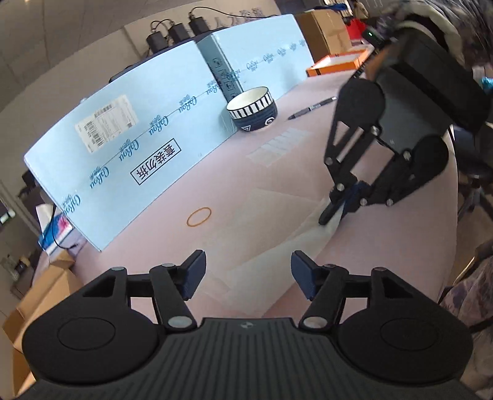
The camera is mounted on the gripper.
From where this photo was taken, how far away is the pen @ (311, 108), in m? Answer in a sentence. From the viewpoint of this photo, the pen @ (311, 108) is 0.507 metres away.
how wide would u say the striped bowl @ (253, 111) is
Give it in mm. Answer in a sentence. From the image, the width of the striped bowl @ (253, 111) is estimated at 111 millimetres.
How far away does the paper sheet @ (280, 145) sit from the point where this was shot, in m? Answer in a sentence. The paper sheet @ (280, 145) has a depth from the camera of 0.436 metres.
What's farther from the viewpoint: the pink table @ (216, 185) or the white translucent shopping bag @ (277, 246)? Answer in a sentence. Between the white translucent shopping bag @ (277, 246) and the pink table @ (216, 185), the one that lies farther from the camera is the pink table.
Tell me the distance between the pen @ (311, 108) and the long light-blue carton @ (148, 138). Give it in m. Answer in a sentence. From the pen @ (311, 108) to the long light-blue carton @ (148, 138) it is 0.385 metres.
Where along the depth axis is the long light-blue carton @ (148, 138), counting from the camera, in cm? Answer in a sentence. The camera is separated from the long light-blue carton @ (148, 138) by 47.2 centimetres.
